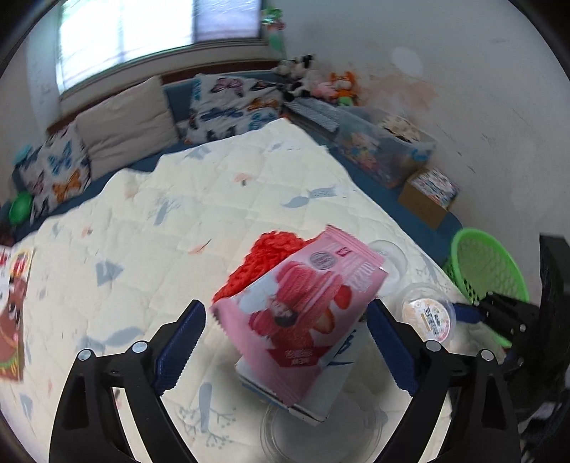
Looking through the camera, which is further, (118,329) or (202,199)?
(202,199)

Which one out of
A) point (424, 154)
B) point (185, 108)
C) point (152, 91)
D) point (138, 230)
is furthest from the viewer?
point (185, 108)

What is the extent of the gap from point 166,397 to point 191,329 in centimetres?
11.5

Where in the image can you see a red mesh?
[264, 256]

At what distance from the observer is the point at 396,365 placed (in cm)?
7.2

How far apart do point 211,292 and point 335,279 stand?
0.418ft

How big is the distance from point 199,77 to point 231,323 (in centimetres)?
145.7

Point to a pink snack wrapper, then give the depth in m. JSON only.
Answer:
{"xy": [303, 303], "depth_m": 0.124}

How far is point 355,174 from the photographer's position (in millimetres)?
918

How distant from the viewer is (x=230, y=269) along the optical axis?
8.82 inches

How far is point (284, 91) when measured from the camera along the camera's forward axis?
1242mm

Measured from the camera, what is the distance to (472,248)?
14.57 inches

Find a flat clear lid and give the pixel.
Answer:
(321,435)

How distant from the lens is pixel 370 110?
3.102 ft

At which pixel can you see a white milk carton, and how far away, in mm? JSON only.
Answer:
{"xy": [321, 388], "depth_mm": 102}

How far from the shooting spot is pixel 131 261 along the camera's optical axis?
21.9 centimetres

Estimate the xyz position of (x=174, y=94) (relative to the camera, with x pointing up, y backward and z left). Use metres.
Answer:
(0.906, -0.994, 0.673)

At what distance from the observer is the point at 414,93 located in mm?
745

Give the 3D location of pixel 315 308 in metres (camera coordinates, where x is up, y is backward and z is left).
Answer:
(-0.038, -0.122, -0.018)

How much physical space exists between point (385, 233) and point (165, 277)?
27.5 cm

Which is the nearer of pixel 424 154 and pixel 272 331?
pixel 272 331
